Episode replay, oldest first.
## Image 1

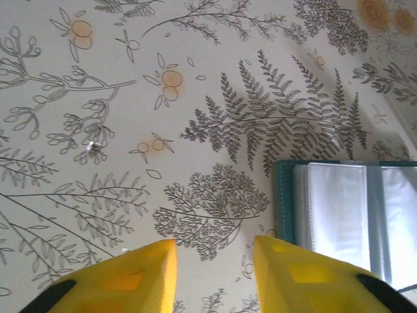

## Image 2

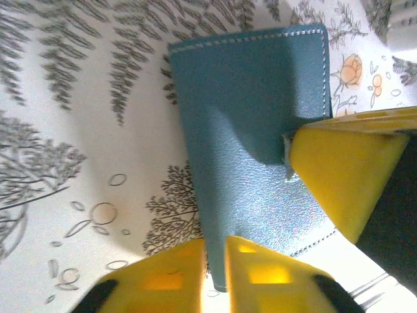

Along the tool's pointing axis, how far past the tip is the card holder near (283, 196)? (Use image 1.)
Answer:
roughly 0.074 m
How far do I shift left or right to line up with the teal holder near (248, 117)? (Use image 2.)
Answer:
right: 0.012 m
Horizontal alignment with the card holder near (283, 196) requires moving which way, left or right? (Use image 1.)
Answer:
right
